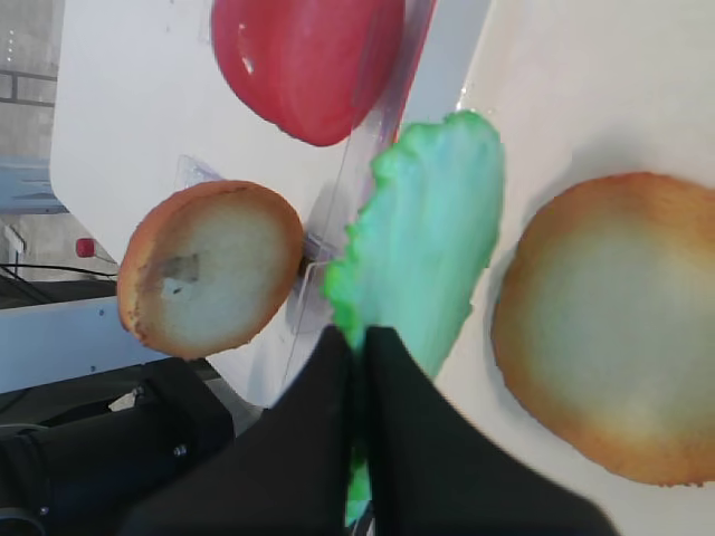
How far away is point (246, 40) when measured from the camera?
8.17 inches

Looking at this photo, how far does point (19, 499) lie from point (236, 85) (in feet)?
0.93

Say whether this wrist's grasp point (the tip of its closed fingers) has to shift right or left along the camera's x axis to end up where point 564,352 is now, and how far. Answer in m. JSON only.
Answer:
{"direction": "right", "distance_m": 0.072}

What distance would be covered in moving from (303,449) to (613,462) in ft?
0.50

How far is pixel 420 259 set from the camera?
0.453 ft

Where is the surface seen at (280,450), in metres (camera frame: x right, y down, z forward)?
(-0.010, 0.026, 0.071)

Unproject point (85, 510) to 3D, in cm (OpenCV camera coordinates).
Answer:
(-17.5, 16.5, 34.9)

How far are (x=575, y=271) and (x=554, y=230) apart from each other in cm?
1.7

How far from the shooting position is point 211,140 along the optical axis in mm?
381

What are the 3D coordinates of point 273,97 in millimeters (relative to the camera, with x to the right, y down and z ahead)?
(-34, -60, 213)

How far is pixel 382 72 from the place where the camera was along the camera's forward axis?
9.90 inches

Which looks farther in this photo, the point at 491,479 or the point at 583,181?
the point at 583,181

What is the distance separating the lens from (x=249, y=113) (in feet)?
1.14

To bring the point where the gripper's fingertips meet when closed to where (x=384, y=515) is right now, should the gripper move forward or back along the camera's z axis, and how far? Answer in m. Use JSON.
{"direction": "back", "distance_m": 0.041}

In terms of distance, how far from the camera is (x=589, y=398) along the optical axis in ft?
0.61

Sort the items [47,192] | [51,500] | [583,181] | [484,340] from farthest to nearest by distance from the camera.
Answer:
[47,192] > [51,500] > [484,340] > [583,181]

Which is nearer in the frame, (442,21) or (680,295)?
(680,295)

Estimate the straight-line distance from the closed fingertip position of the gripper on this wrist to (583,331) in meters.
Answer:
0.10

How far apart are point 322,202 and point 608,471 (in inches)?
7.43

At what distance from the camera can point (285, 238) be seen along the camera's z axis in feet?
0.94

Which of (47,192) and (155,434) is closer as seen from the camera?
(155,434)

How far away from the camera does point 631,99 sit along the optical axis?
19.3 cm

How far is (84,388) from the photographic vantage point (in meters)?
0.98

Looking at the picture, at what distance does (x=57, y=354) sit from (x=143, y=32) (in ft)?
2.16

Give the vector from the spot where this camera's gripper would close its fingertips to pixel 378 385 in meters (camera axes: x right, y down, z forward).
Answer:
(0.003, -0.002, -0.029)

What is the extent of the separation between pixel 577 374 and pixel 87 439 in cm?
33.4

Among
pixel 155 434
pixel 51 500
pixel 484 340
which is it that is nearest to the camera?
pixel 484 340
